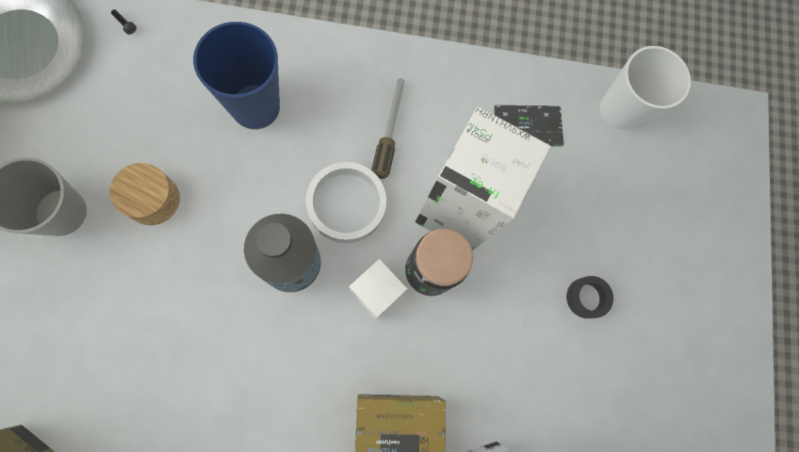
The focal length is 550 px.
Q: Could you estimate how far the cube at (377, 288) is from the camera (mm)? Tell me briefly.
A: About 588 millimeters.
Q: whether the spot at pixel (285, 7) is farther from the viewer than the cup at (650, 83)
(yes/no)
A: Yes
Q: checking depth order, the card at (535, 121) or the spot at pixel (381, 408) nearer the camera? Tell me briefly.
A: The spot at pixel (381, 408), by the look of it.
